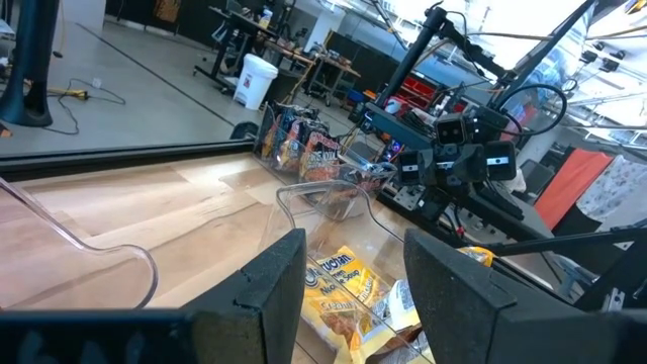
Work out how far pixel column 143, row 248 is from pixel column 74, row 154. Give it in cm. Return JSON.
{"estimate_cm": 14.9}
Work out how far pixel column 251, row 40 is from pixel column 253, row 159. Give it in cm. Return JSON.
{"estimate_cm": 430.7}
Work out how far pixel column 559, row 216 is from pixel column 101, row 60. Give it in cm. Return JSON.
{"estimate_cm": 608.7}
Is pixel column 101, row 60 set back farther from the camera than pixel column 253, row 159? Return JSON.
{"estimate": true}
the depth at pixel column 251, row 40 (cm)? Return JSON.
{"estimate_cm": 439.5}
Please tell me whether pixel column 559, row 216 or pixel column 143, row 248 is farther from the camera. Return JSON.
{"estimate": "pixel column 559, row 216"}
Estimate depth: pixel column 412, row 243. Give it in cm. Return JSON.
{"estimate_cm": 9.7}
